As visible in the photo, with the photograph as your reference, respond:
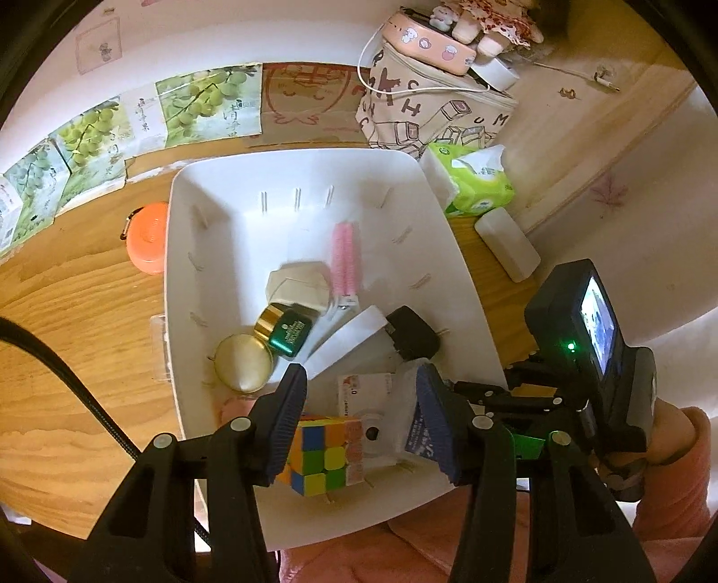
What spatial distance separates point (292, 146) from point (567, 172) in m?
0.394

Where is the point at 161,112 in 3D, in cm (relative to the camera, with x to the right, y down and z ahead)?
(-29.6, -28.0, 26.0)

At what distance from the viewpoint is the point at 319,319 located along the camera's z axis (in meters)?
0.254

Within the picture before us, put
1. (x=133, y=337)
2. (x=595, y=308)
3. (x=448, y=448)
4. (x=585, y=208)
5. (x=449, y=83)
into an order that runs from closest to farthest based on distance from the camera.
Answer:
1. (x=448, y=448)
2. (x=595, y=308)
3. (x=133, y=337)
4. (x=449, y=83)
5. (x=585, y=208)

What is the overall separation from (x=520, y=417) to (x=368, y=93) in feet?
1.499

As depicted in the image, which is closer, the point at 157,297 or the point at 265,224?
the point at 157,297

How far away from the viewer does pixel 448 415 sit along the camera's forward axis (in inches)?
3.15

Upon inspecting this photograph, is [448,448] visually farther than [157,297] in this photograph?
No

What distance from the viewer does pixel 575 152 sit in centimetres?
24.7

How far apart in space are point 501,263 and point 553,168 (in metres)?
0.169

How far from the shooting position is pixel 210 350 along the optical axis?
0.226 metres

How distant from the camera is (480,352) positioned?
228 millimetres

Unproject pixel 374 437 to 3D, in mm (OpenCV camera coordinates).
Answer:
(12, 120, 220)

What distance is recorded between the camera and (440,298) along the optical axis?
0.274 meters

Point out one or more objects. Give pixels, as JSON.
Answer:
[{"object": "wooden bench", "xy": [76, 314]}]

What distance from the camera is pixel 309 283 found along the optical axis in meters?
0.256

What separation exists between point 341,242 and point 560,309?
21.9 centimetres

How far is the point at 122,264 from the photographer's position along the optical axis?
0.230m
